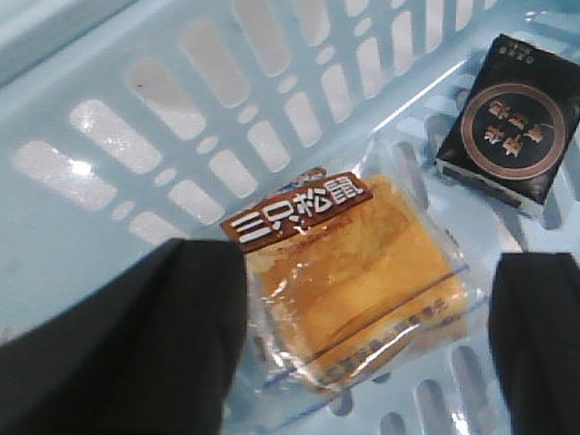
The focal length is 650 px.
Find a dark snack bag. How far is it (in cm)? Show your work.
Position in the image: (508, 138)
Endpoints: (485, 190), (548, 52)
Apparent span = √((548 - 485)² + (190 - 52)²) = 152 px
Actual span ≈ 7.5 cm
Distance from the camera = focal length × actual span / apparent span = 650 × 7.5 / 152 = 32.1 cm
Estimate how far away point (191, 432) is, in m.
0.080
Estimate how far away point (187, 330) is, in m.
0.091
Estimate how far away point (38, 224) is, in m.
0.201
